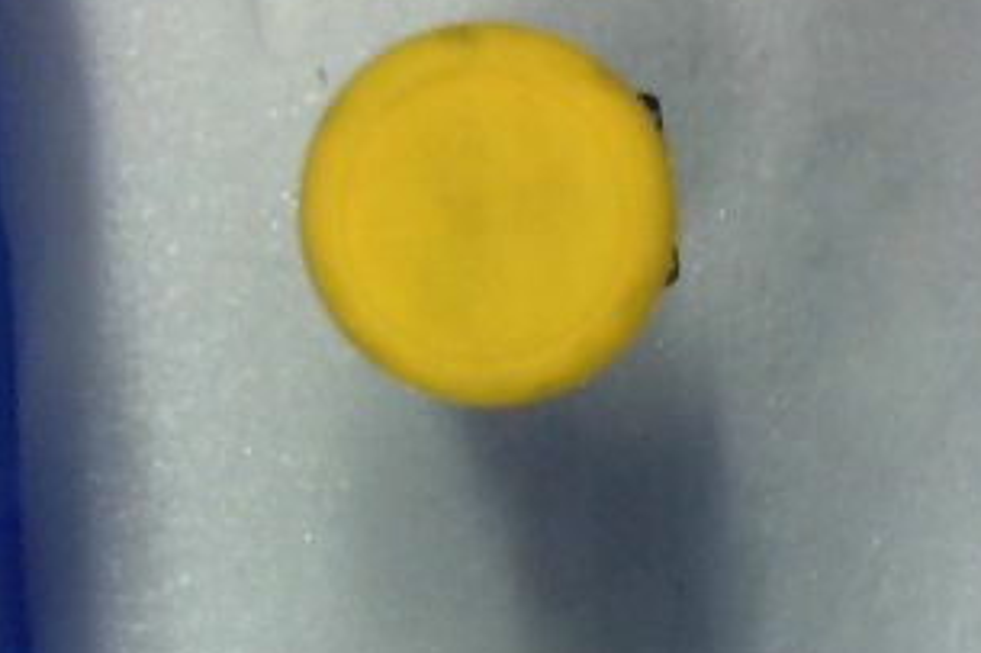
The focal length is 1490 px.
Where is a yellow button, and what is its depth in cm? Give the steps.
Location: (484, 178)
Edges: (488, 24), (488, 403)
Apparent size = 403 − 24 = 379 px
True size ≈ 3.7 cm
Depth = focal length × true size / apparent size = 1490 × 3.7 / 379 = 14.5 cm
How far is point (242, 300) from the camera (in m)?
0.225
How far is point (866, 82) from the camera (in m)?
0.221
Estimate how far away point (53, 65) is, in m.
0.218
